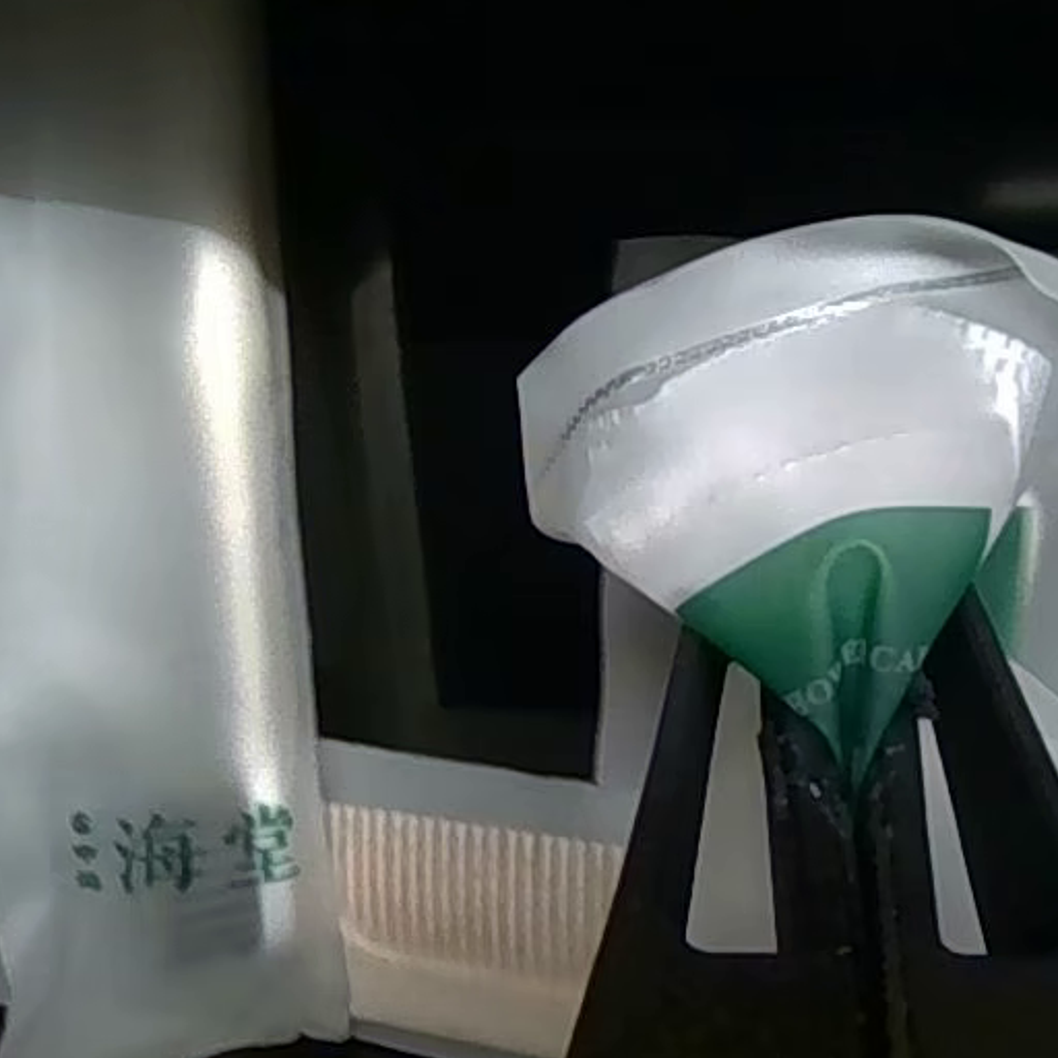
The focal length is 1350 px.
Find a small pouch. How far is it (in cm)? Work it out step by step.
Location: (815, 447)
Edges: (676, 614), (985, 232)
Size in the image = √((985 - 676)² + (614 - 232)²) = 491 px
True size ≈ 4.3 cm
Distance = focal length · true size / size in the image = 1350 · 4.3 / 491 = 11.8 cm
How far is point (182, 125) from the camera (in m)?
0.138
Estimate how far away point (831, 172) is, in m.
0.137
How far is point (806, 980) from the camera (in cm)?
8.2
